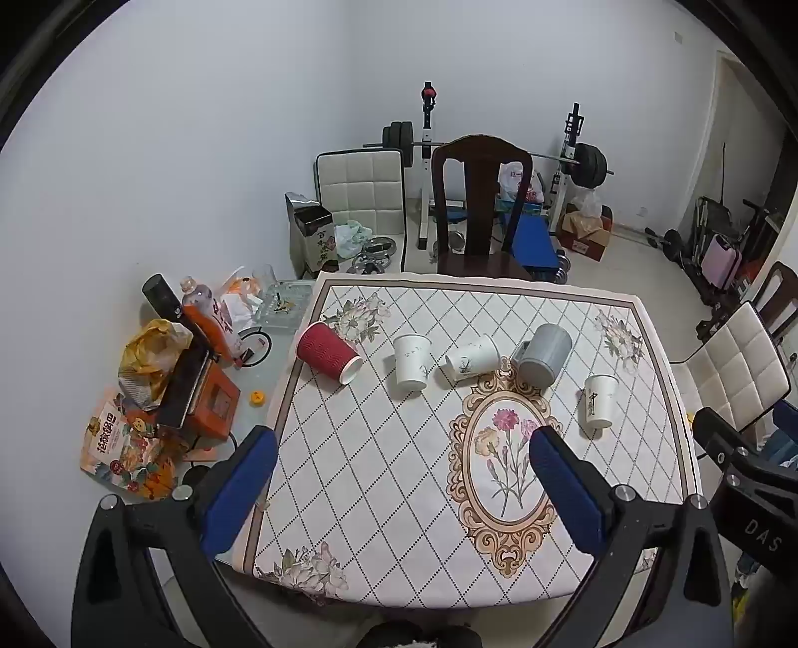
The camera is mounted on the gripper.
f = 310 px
* **true length of the red cup:** 130 millimetres.
* **width across the red cup:** 79 millimetres.
* **farther from camera (the flower medallion vs the red cup):** The red cup.
* **the counter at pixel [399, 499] camera distance:** 454 millimetres.
* **distance the red cup at pixel [328, 353] to the counter:** 291 millimetres.
